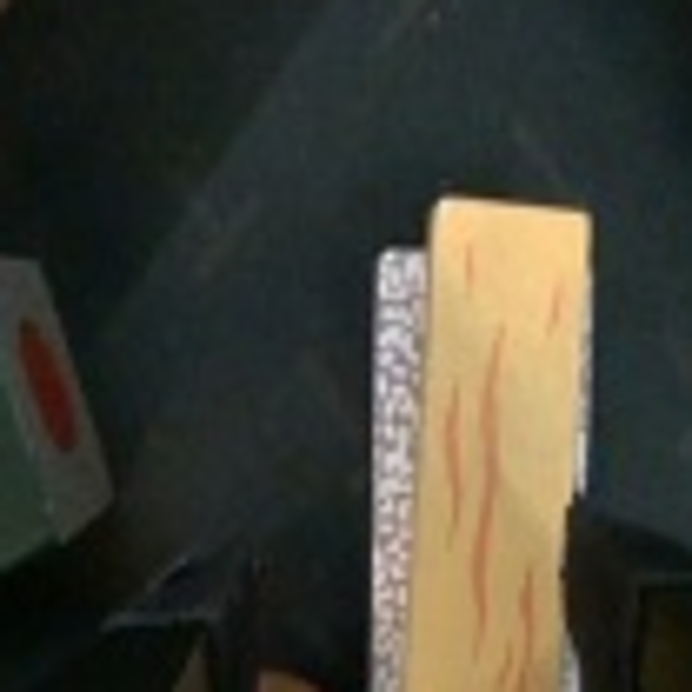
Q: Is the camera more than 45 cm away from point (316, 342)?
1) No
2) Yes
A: 1
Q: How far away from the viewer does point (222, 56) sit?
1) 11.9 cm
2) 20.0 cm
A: 2
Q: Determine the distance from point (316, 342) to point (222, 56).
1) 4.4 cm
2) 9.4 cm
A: 1
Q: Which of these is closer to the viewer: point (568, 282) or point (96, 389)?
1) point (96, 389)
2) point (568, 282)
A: 2
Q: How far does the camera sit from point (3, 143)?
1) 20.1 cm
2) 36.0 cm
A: 1
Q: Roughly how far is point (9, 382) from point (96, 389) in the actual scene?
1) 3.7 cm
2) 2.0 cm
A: 1
